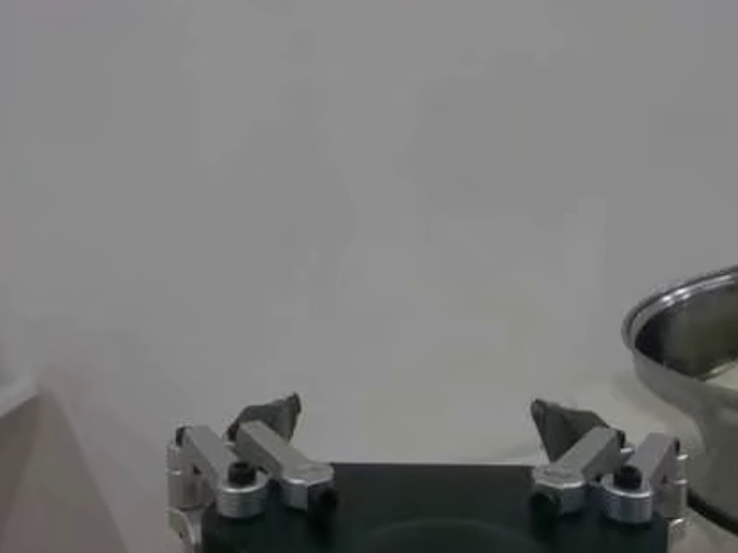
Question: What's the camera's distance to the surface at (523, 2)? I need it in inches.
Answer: 23.3 in

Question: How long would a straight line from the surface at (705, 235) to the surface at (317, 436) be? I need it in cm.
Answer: 49.4 cm

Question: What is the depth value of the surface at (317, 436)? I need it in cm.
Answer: 69.6 cm

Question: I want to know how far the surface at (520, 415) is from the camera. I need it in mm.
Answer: 676 mm

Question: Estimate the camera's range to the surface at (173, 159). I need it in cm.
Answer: 64.2 cm

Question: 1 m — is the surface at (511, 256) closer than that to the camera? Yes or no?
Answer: Yes

